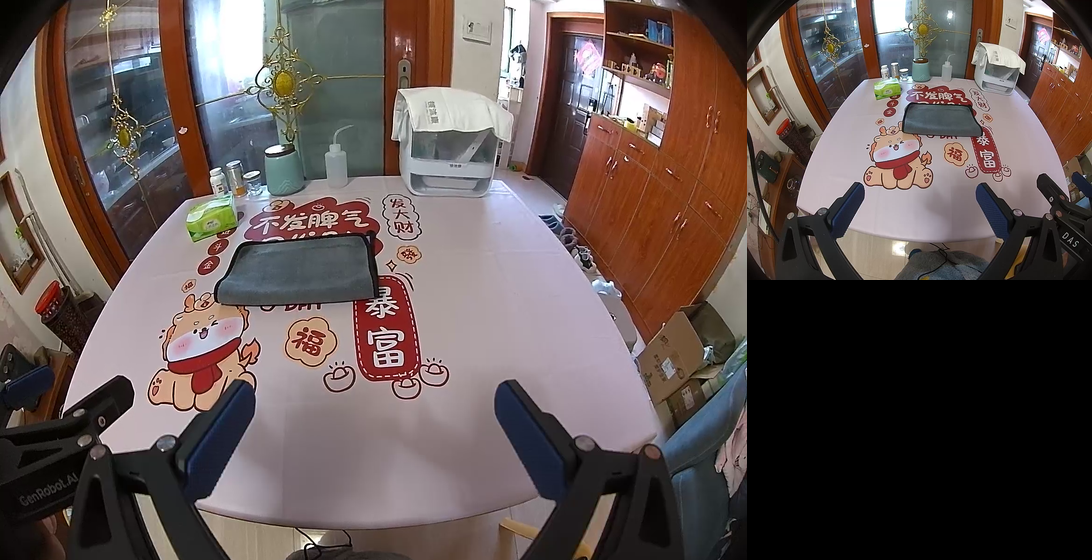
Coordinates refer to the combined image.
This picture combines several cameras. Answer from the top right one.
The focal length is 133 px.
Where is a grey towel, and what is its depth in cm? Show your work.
Pixel: (940, 120)
Opposite edges: (902, 118), (977, 121)
Size in the image = √((977 - 902)² + (121 - 118)²) = 75 px
Real size ≈ 30.0 cm
Distance = focal length · real size / size in the image = 133 · 30.0 / 75 = 53.2 cm
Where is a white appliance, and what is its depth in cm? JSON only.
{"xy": [997, 71], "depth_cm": 57.9}
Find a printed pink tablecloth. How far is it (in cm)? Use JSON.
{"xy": [844, 150], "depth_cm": 44.4}
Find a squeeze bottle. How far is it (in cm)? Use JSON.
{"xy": [946, 72], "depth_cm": 70.6}
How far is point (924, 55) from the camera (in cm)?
71.9
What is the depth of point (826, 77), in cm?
85.0
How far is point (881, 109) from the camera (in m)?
0.584
